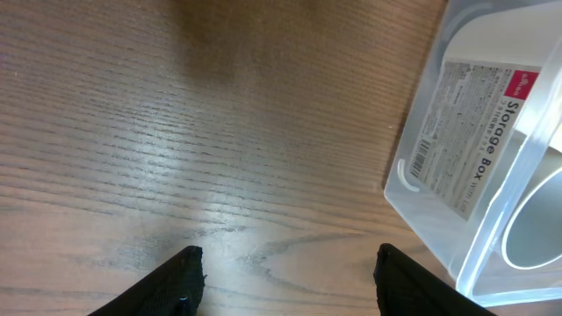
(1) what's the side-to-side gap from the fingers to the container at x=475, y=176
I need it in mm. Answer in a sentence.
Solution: The TCP must translate sideways to align with the container at x=475, y=176, by 98 mm to the right.
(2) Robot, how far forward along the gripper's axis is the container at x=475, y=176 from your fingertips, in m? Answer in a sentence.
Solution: Looking down the gripper's axis, the fingertips are behind the container at x=475, y=176 by 0.057 m.
